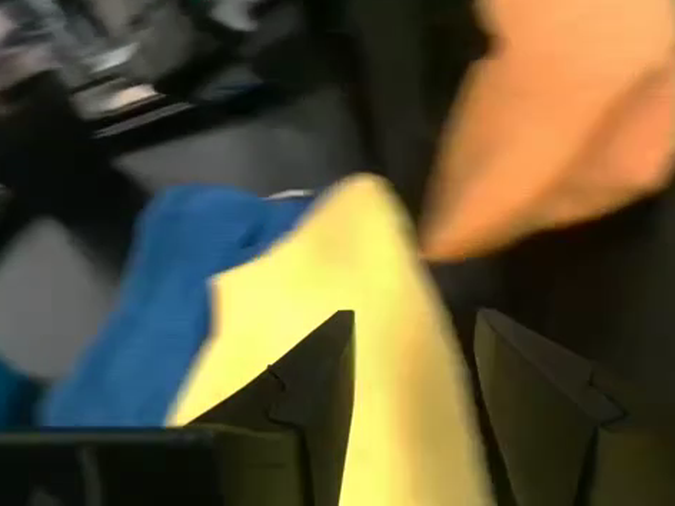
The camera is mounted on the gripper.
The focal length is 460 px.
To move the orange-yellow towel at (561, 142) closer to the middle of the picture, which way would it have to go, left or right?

Left.

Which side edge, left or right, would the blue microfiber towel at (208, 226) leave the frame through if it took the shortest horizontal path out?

Left.

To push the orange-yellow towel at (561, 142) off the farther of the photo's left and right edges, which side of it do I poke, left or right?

Right.

